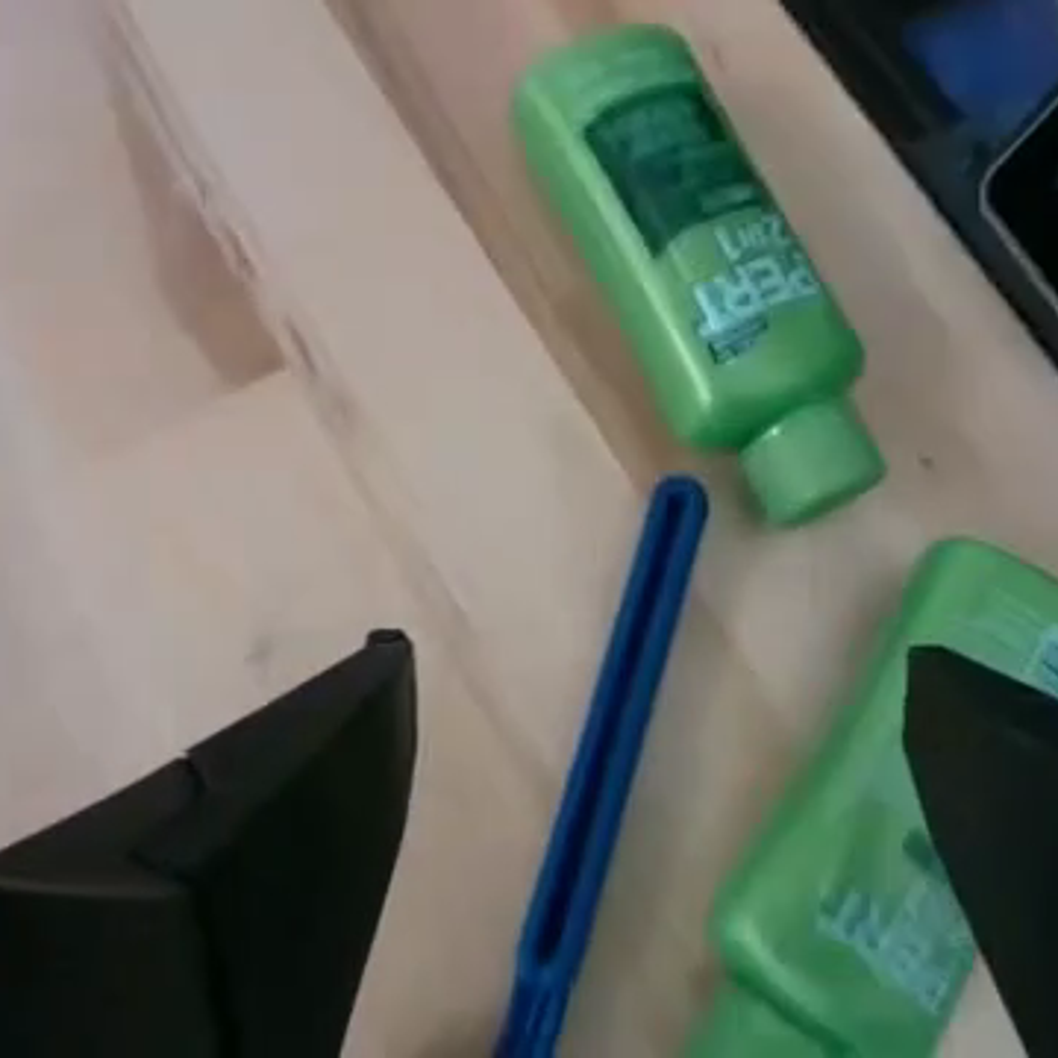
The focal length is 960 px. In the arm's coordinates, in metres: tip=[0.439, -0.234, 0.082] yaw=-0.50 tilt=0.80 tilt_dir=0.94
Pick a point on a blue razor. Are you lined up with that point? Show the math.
Blue razor: at (606, 736)
Going straight down, the gripper lands at: (602, 787)
Error right in the picture ≈ 0.002 m
Error up in the picture ≈ 0.008 m
Picture right, in the arm's axes = (cos(yaw), sin(yaw)) = (cos(-0.50), sin(-0.50)) = (0.878, -0.479)
Picture up, in the arm's axes = (-sin(yaw), cos(yaw)) = (0.479, 0.878)
Move = error right × picture right + error up × picture up = 0.002 × (0.878, -0.479) + 0.008 × (0.479, 0.878) = (0.006, 0.006) m
Goal = tip + move = (0.439, -0.234) + (0.006, 0.006) = (0.445, -0.228) m
Distance to move = √(0.006² + 0.006²) = 0.008 m
Lined up (within 0.02 m)? 0.008 < 0.02, so yes
